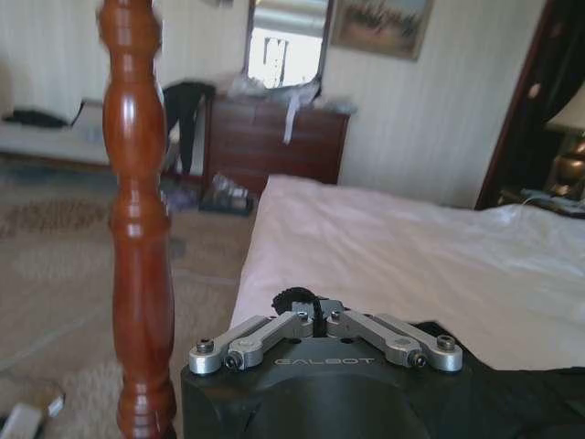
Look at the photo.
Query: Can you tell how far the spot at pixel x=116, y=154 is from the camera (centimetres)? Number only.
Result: 46.8
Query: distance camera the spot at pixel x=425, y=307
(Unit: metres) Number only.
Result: 0.786
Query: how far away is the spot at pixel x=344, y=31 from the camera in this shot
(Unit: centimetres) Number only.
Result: 313.6
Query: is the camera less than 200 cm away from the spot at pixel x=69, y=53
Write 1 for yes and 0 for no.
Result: 0
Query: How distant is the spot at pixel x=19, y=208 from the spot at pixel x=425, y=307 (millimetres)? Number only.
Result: 2706
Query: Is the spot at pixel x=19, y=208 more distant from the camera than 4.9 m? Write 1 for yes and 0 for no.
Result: 0
